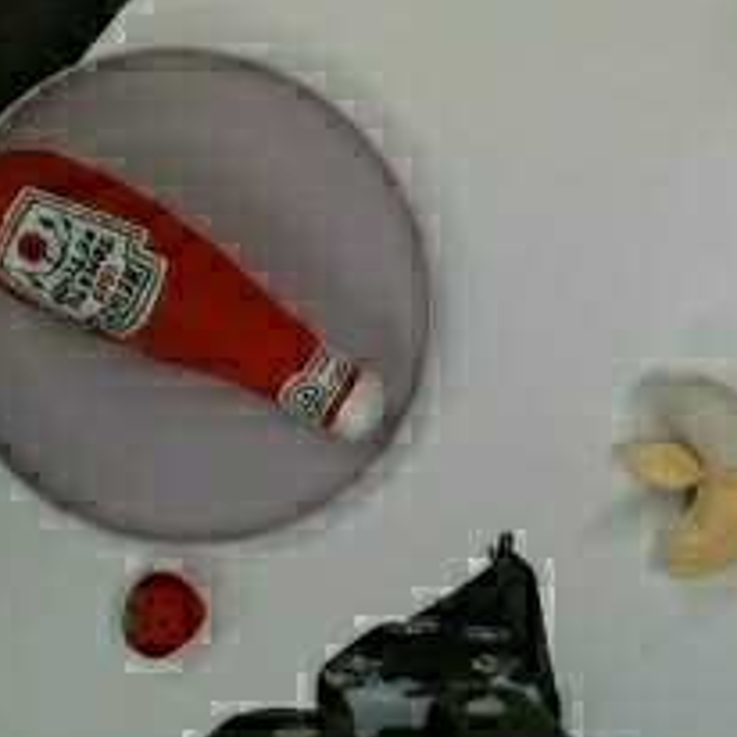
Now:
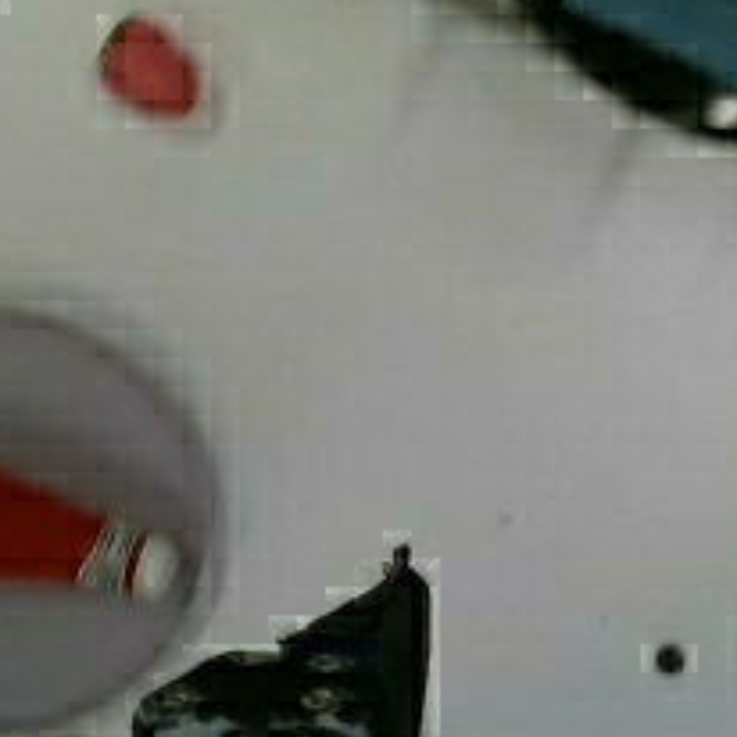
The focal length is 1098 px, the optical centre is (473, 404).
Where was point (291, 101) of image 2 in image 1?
out of view
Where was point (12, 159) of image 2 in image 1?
out of view
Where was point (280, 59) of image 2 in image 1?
out of view
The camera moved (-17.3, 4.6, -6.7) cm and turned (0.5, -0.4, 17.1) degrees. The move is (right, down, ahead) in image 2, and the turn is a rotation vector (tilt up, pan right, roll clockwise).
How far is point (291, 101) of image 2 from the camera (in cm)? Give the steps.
In image 1: out of view, so can't triangulate
Depth by eye ≈ 53.3 cm
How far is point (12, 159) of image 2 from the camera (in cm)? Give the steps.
In image 1: out of view, so can't triangulate
Depth by eye ≈ 53.1 cm
